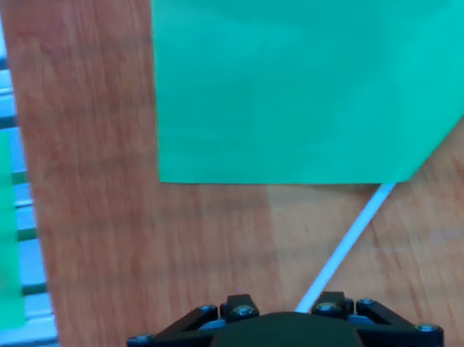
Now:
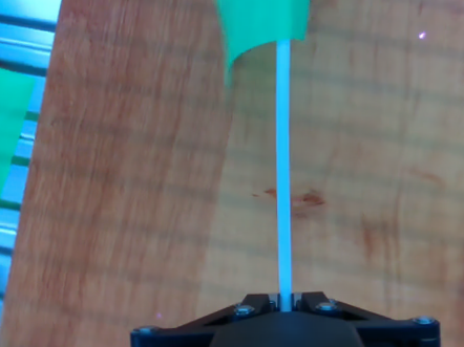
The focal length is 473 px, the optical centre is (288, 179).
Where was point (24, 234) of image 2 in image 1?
[63, 317]
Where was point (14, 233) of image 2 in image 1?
[52, 319]
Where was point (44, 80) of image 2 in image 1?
[18, 130]
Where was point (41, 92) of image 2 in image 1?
[20, 146]
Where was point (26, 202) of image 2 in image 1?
[52, 279]
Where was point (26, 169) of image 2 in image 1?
[37, 241]
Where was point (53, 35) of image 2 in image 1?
[8, 72]
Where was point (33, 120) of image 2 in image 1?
[23, 181]
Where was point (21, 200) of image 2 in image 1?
[45, 279]
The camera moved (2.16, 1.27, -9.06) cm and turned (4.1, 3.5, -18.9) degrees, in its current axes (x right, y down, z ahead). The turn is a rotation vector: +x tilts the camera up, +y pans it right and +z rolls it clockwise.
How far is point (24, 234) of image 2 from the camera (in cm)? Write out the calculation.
Same point in image 1: (63, 317)
Lens distortion: small
Without the rotation = (63, 317) rotated by (-4.1, -3.5, 18.9) degrees = (-18, 269)
Parallax in x = -18 − 24 = -42 px
Pixels from centre = -18 − 288 = -306 px
Depth = (focal length × move right − pixels from centre × move ahead) ÷ parallax = (473 × 2.16 − (-306) × (-9.06)) ÷ (-42) = (1021.68 − 2772.36) ÷ (-42) = -1750.68 ÷ (-42) = 41.7 cm
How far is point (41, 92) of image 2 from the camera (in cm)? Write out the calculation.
Same point in image 1: (20, 146)
Lens distortion: small
Without the rotation = (20, 146) rotated by (-4.1, -3.5, 18.9) degrees = (4, 87)
Parallax in x = 4 − 41 = -37 px
Pixels from centre = 4 − 288 = -284 px
Depth = (focal length × move right − pixels from centre × move ahead) ÷ parallax = (473 × 2.16 − (-284) × (-9.06)) ÷ (-37) = (1021.68 − 2573.04) ÷ (-37) = -1551.36 ÷ (-37) = 41.9 cm
